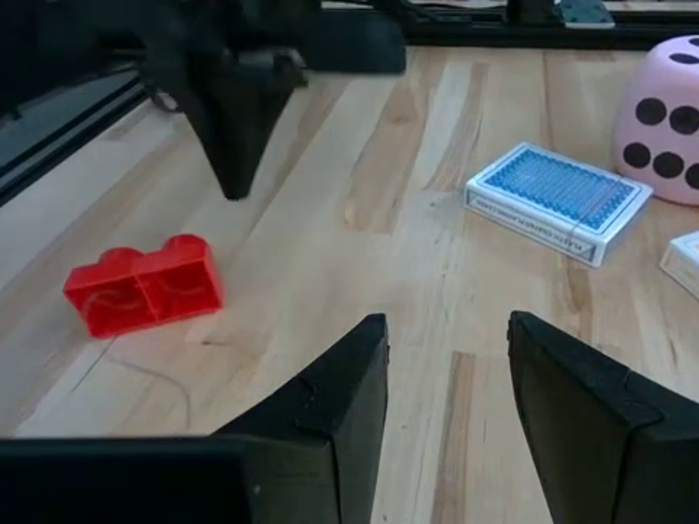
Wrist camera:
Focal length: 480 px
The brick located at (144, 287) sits 222 mm from the camera.
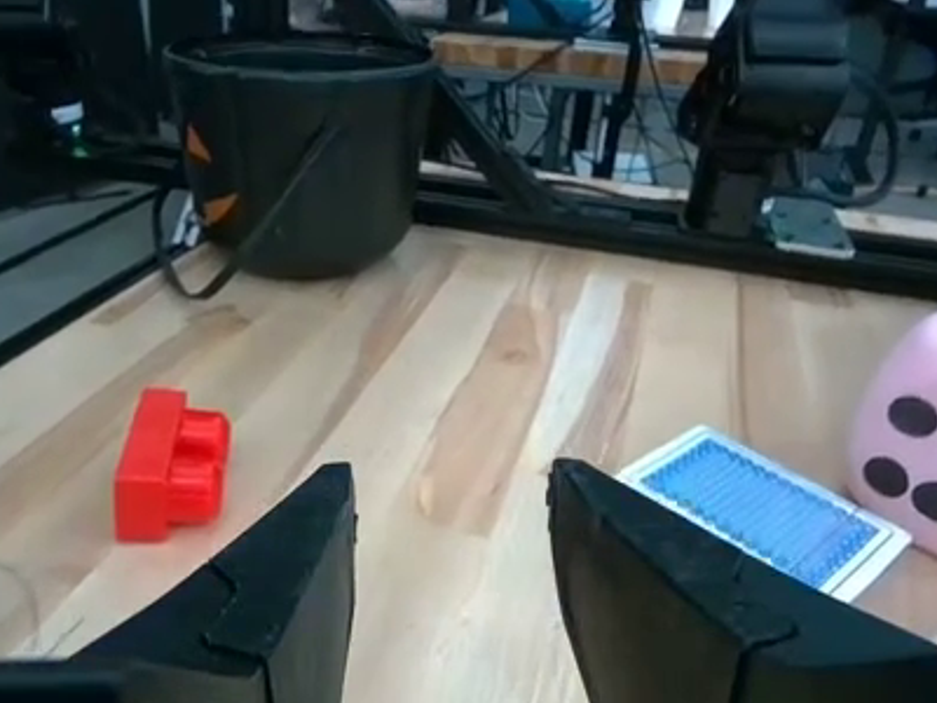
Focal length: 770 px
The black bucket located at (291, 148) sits 437 mm from the camera.
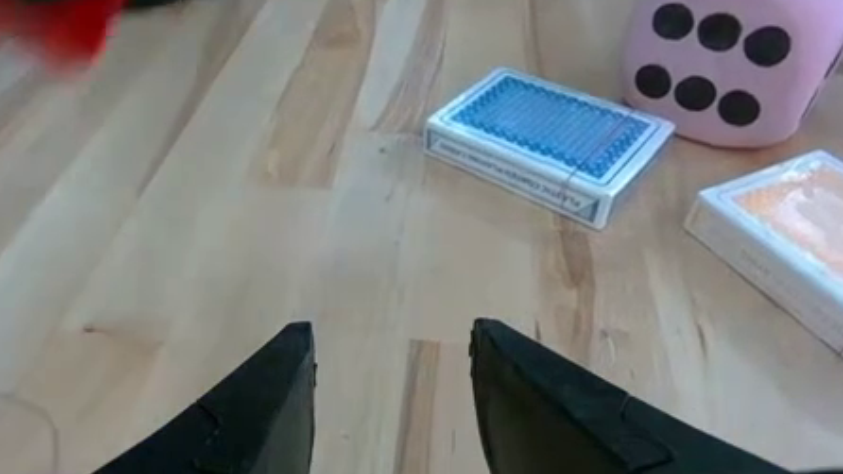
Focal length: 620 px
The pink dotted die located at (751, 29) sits 247 mm from the camera.
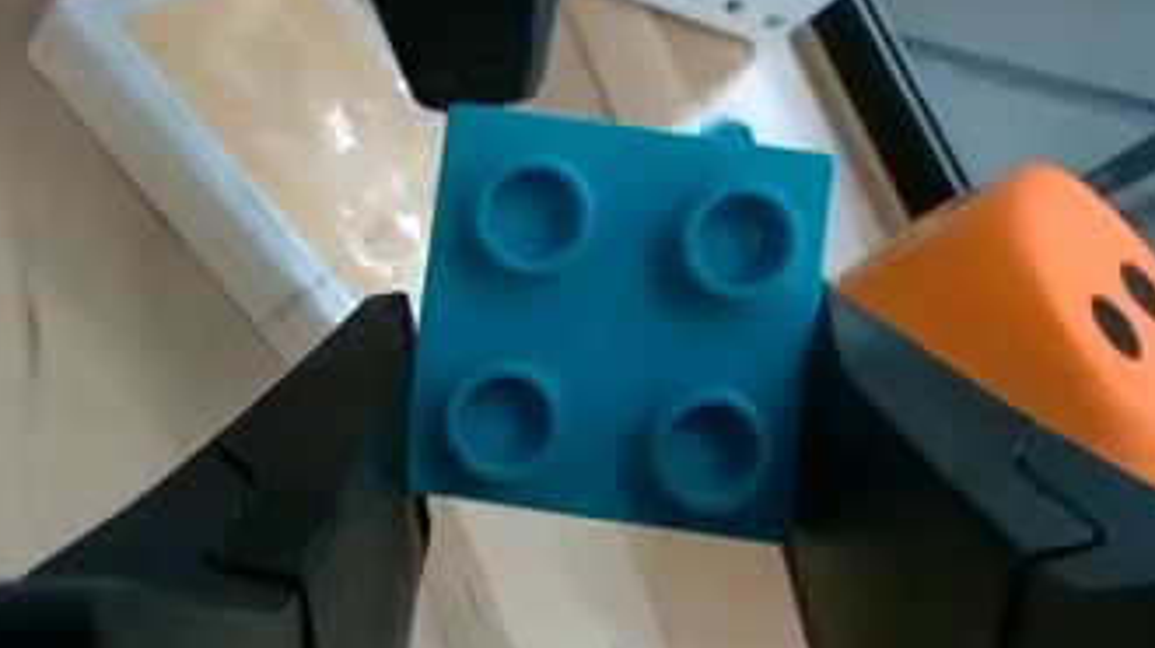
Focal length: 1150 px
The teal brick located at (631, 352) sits 92 mm from the camera.
